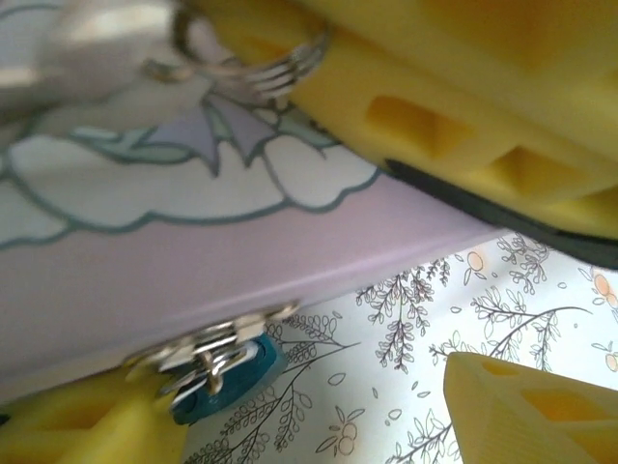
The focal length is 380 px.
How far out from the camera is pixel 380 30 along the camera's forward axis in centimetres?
2.7

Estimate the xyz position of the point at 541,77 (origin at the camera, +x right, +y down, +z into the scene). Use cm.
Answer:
(1.6, -1.0, 2.5)

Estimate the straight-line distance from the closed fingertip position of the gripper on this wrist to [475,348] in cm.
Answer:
8.3

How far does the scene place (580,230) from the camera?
0.149 feet

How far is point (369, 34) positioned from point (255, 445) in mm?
105

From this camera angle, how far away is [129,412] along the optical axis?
0.212 ft

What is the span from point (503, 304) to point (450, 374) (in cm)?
8.9

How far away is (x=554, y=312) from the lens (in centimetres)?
17.6

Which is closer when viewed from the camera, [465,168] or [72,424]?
[465,168]

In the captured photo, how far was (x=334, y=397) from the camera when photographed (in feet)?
0.378

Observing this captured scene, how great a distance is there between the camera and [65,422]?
6.9 centimetres

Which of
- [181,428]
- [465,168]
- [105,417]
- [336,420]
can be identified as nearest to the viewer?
[465,168]

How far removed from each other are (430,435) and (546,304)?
9.4cm

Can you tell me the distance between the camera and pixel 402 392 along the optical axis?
0.413ft

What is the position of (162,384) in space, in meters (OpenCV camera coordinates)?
(-0.031, 0.031, 0.078)

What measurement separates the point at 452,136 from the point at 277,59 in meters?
0.019

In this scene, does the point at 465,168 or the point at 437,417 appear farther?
the point at 437,417

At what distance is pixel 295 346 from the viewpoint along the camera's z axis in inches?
4.57

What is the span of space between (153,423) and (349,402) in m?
0.064

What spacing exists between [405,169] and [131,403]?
6.2cm

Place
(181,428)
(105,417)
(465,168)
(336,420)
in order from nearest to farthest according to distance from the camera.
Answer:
(465,168) < (105,417) < (181,428) < (336,420)

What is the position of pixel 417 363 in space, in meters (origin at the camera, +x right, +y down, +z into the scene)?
(0.037, 0.046, 0.133)

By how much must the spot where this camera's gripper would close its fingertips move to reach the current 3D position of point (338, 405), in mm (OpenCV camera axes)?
(6, 19, 21)

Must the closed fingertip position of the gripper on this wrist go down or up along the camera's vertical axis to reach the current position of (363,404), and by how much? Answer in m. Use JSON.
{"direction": "down", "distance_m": 0.020}

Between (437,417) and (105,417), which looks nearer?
(105,417)

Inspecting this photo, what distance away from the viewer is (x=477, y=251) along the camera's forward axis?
0.169 m

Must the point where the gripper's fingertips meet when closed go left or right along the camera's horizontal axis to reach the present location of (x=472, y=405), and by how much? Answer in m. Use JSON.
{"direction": "right", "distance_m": 0.032}
